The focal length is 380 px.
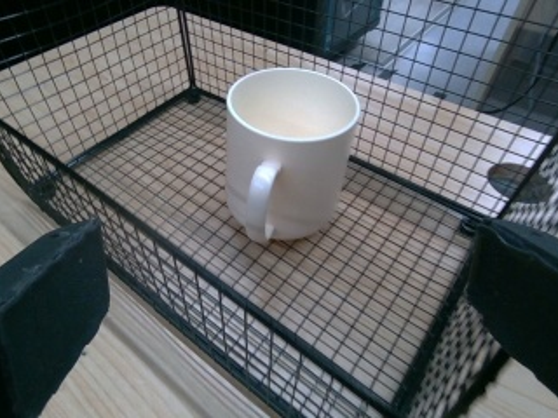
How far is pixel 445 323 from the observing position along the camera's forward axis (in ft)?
0.742

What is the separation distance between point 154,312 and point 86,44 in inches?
17.07

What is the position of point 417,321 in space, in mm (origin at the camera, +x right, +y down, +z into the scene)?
(86, 71, 243)

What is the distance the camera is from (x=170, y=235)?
0.930 feet

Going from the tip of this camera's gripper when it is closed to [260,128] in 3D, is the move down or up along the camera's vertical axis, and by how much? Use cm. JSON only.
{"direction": "up", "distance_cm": 6.7}

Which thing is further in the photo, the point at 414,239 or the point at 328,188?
the point at 414,239

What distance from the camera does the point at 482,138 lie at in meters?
0.366

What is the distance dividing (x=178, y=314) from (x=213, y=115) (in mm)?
220

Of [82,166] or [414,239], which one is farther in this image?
[82,166]

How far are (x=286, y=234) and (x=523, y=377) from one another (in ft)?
0.525

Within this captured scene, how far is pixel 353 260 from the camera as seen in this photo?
0.272m

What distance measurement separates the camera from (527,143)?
36.2cm

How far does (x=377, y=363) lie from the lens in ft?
0.738

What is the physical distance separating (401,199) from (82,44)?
1.546 feet

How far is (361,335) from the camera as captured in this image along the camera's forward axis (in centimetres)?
23.6

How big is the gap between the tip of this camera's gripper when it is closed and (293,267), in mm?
158

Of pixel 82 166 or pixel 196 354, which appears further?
pixel 82 166

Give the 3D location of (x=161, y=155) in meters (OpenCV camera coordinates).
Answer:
(-0.109, -0.049, 0.344)

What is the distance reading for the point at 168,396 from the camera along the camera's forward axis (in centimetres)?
21.2

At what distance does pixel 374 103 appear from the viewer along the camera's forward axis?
1.330 ft

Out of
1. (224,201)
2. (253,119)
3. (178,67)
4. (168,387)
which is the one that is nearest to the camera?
(168,387)

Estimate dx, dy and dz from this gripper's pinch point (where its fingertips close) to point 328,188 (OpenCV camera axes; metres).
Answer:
(0.029, -0.019, 0.125)

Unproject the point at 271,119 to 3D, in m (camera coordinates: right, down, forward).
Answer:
(-0.006, -0.067, 0.281)

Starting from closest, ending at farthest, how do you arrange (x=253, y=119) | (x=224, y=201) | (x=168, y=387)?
(x=168, y=387), (x=253, y=119), (x=224, y=201)

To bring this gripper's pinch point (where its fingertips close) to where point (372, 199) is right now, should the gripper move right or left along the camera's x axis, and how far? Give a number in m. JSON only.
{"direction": "right", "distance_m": 0.073}

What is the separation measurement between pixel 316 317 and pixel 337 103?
14.1cm

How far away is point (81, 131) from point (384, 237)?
0.307 meters
